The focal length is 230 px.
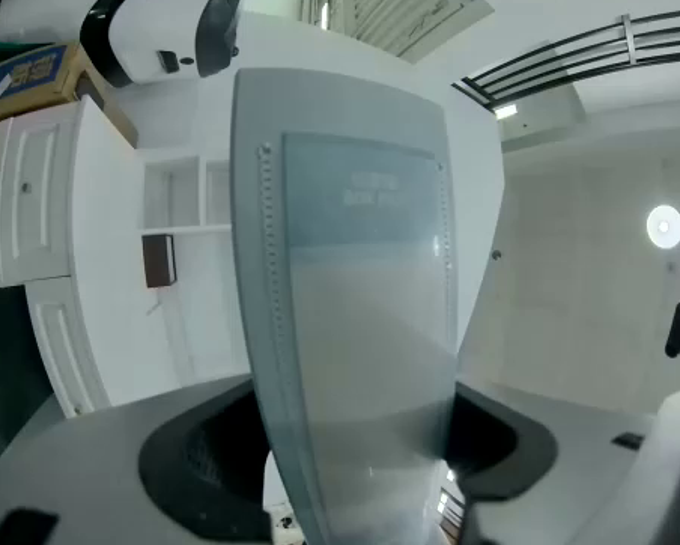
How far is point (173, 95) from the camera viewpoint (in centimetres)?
72.9

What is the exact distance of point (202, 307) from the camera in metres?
0.94

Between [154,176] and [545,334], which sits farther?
[545,334]

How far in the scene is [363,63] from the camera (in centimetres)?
115.5

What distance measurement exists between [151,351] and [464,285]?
7.142 feet

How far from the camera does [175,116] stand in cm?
75.7

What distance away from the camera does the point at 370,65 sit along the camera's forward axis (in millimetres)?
1179

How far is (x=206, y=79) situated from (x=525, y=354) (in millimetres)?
4505

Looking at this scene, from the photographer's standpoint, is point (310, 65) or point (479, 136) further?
point (479, 136)

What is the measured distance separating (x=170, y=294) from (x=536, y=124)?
179.38 inches

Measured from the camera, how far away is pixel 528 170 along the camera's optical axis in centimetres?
254.5

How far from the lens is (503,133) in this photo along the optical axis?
2.79 m

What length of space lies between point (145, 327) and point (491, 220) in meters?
2.70

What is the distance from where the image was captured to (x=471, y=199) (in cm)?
176.8

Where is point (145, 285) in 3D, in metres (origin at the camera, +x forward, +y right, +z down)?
(0.700, -0.718, 0.053)

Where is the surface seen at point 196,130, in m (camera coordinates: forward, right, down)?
(0.814, -0.645, -0.621)
